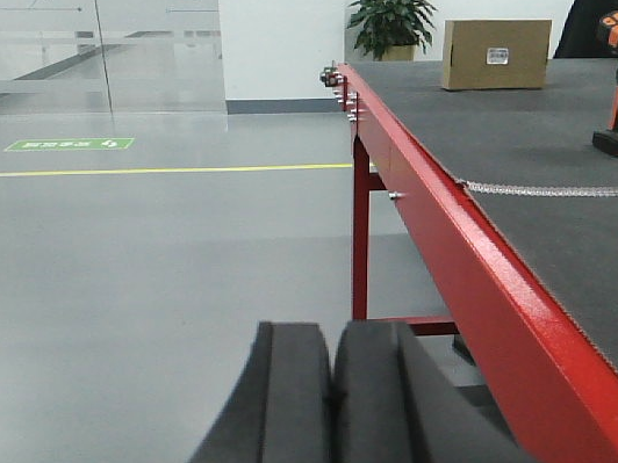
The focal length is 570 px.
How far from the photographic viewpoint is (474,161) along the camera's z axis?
31.90 inches

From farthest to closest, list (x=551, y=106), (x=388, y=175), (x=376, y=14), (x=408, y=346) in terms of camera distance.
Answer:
(x=376, y=14) > (x=551, y=106) > (x=388, y=175) > (x=408, y=346)

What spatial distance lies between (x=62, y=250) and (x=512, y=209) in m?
2.086

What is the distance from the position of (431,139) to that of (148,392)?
3.519ft

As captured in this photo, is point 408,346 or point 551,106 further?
point 551,106

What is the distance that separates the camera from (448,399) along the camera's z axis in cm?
9.7

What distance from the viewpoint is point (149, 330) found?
1.837 meters

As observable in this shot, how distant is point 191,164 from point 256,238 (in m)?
1.119

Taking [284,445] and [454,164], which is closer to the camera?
[284,445]

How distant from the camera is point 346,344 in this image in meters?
0.113

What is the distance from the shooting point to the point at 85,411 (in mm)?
1523

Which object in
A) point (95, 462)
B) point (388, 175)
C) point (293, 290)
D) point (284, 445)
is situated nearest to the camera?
point (284, 445)

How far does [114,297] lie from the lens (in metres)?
2.020

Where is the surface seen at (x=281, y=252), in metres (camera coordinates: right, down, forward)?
(-0.106, 0.083, 2.304)

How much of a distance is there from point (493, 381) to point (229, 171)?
287.6cm

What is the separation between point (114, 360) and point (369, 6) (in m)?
3.378

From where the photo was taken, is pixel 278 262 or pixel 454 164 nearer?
pixel 454 164

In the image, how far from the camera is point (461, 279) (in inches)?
23.15

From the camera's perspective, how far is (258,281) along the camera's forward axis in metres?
2.096

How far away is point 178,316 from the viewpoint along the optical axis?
1909 mm

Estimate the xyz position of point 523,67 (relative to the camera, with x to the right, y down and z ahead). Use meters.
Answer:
(0.502, -0.384, 1.334)

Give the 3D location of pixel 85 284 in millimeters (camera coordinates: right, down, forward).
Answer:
(-782, 186, 2097)

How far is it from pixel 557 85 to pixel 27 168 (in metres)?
2.905
